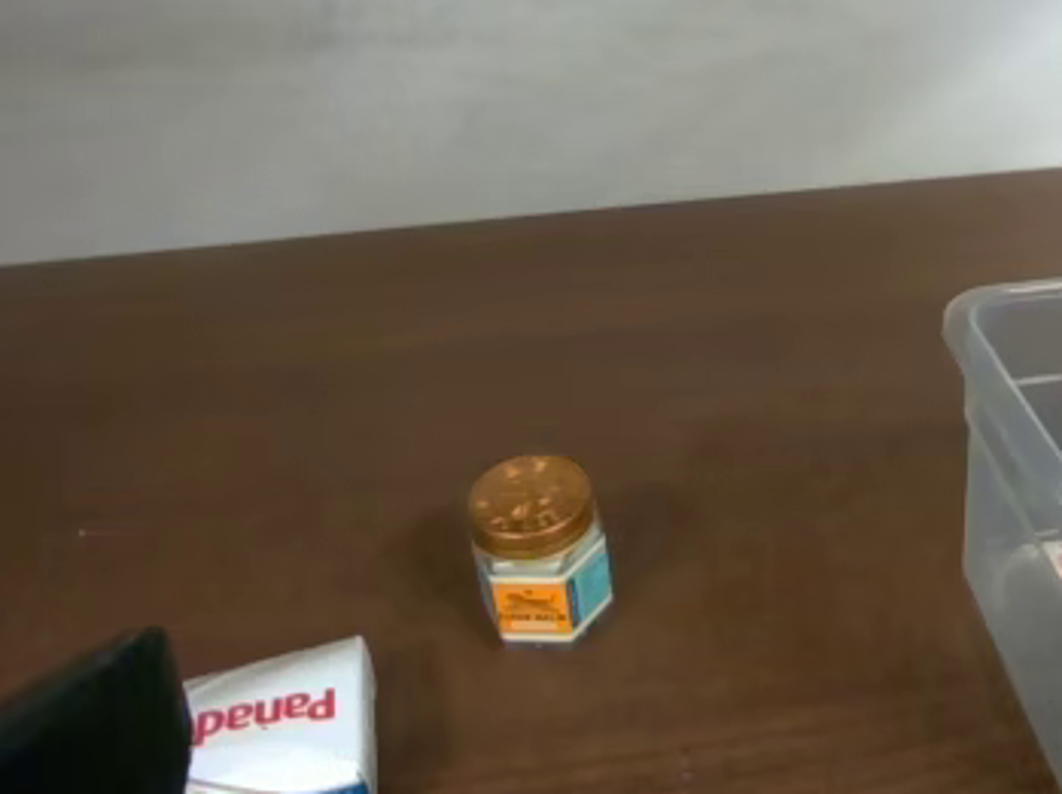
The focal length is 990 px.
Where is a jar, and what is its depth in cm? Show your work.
Pixel: (531, 503)
Opposite edges: (521, 457), (558, 642)
Apparent size = sqrt((558 - 521)^2 + (642 - 457)^2) = 189 px
True size ≈ 5.9 cm
Distance from the camera = focal length * true size / apparent size = 990 * 5.9 / 189 = 30.9 cm
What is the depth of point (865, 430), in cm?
40.5
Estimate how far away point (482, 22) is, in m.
0.567
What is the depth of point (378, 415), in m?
0.439
